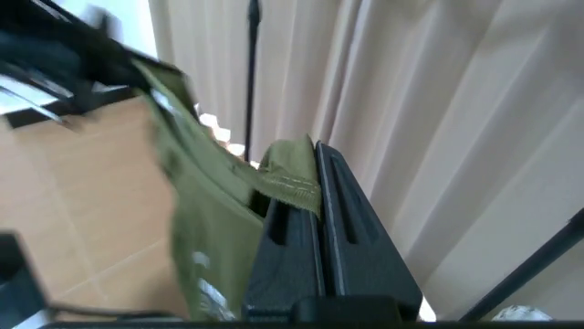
1. How much more distant from the viewpoint is the spot at x=83, y=163 than the spot at x=481, y=181? Reply in plain English.
The spot at x=83, y=163 sits 602 millimetres further back.
2. How much more distant from the viewpoint is the spot at x=78, y=203 than the spot at x=470, y=227? Reply in plain English.
The spot at x=78, y=203 sits 389 millimetres further back.
3. How much more distant from the viewpoint is the spot at x=89, y=260 than the spot at x=355, y=17? Reply in plain English.
The spot at x=89, y=260 sits 252 millimetres further back.
4. What's the camera's distance to the spot at x=217, y=40? Reply in plain English.
I'd say 1076 millimetres.
5. What's the length of the vector from the spot at x=470, y=227 to the spot at x=83, y=163? Reply in plain English.
About 1491 millimetres.
6. Compute the norm of the vector from the spot at x=217, y=40 to the spot at x=355, y=17. Reply in plain English.
Close to 554 millimetres.
7. What is the true 3D distance from the spot at x=78, y=203 to the spot at x=89, y=260? Reply in plain English.
My estimate is 280 millimetres.
